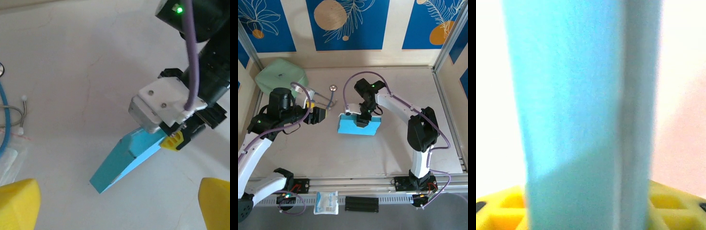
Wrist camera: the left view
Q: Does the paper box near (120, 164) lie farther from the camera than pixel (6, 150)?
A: No.
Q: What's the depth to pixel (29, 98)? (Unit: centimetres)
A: Roughly 41.5 centimetres from the viewpoint.
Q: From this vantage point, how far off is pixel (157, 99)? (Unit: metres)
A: About 0.209 metres.
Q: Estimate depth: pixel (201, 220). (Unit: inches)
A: Roughly 15.4 inches.
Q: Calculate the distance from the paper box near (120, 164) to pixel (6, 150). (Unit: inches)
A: Around 8.7 inches.
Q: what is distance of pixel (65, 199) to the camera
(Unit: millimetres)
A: Approximately 343 millimetres.
